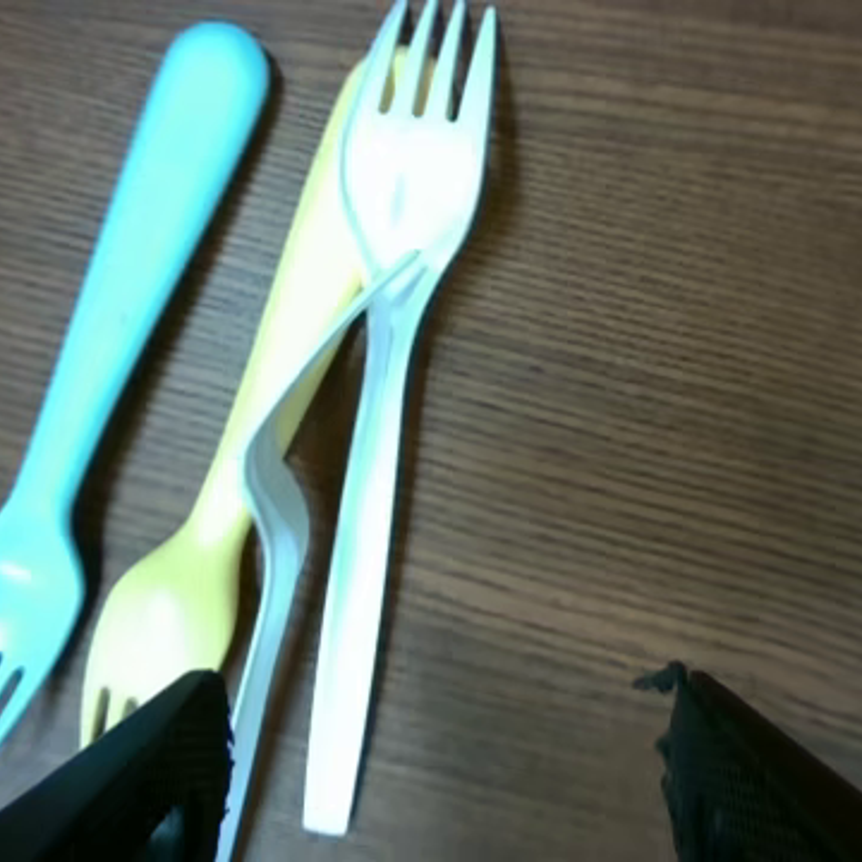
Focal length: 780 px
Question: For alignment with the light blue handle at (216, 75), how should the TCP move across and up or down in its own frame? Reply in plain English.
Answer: 0.046 metres to the left and 0.069 metres up, then it's aligned.

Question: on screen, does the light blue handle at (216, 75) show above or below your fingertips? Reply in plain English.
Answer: The light blue handle at (216, 75) appears above the fingertips in the image.

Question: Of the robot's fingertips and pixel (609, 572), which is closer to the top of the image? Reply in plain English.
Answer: Pixel (609, 572) is closer to the top edge than the robot's fingertips.

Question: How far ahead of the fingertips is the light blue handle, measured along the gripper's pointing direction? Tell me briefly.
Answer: The light blue handle: 0.096 metres.

